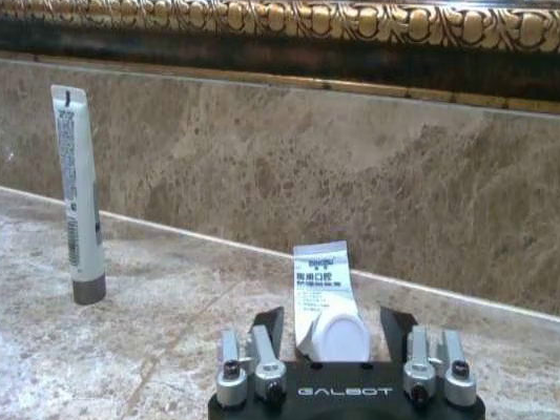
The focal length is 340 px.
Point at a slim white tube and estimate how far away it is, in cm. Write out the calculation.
Pixel: (77, 193)
Edge pixels: (63, 195), (96, 192)
Size in pixels = sqrt((96 - 63)^2 + (195 - 192)^2) = 33 px
Real size: about 2.2 cm
Distance = focal length * real size / size in pixels = 340 * 2.2 / 33 = 22.7 cm
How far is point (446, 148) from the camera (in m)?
0.279
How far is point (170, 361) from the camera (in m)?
0.209
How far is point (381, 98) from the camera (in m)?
0.288
